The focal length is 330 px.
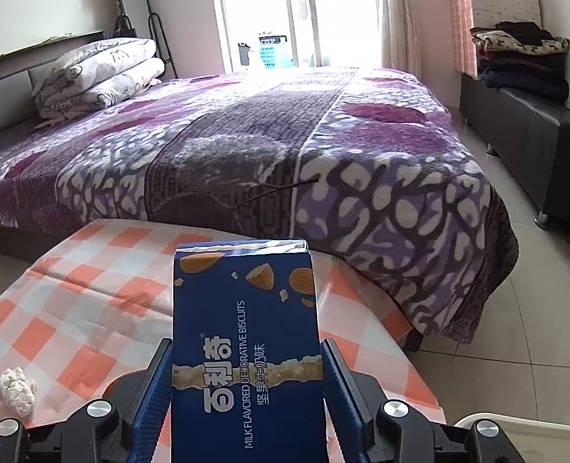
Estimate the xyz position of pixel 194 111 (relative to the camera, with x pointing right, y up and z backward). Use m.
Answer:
(-0.233, 0.323, -0.802)

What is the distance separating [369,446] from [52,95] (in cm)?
197.7

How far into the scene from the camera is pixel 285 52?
2346mm

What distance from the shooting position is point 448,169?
406mm

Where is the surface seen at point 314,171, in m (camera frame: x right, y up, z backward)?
(0.041, 0.082, -0.442)

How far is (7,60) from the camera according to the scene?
1.168m

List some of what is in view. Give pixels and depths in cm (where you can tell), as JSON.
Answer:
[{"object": "white bin", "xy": [566, 455]}, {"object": "blue biscuit box", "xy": [247, 371], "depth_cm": 10.3}]

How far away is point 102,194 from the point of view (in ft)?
1.818

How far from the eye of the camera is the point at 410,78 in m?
1.281

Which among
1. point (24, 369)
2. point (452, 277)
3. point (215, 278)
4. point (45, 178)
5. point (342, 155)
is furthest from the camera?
point (45, 178)

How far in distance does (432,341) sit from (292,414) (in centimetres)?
58.8

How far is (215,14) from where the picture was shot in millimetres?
2109

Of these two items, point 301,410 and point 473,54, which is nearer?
point 301,410

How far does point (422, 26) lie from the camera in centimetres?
175.4

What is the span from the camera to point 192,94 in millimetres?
1162

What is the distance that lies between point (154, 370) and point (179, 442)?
0.028 meters

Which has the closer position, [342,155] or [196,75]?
[342,155]

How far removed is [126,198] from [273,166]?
0.923 ft
